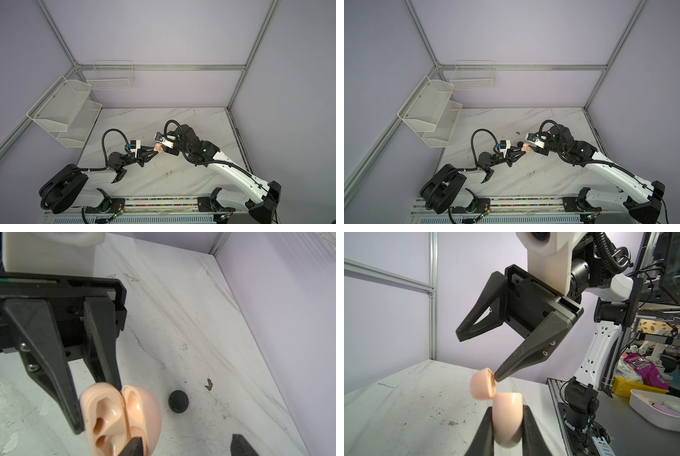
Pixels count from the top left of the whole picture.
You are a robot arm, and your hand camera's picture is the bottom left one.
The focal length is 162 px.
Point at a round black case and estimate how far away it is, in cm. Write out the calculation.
Location: (178, 401)
Edge pixels: (168, 405), (188, 398)
Span in pixels = √((188 − 168)² + (405 − 398)²) = 21 px
Physical span ≈ 4.8 cm
Depth = focal length × physical span ÷ span in pixels = 162 × 4.8 ÷ 21 = 37.0 cm
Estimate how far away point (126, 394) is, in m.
0.10
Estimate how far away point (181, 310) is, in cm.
52.1
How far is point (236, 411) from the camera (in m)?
0.45
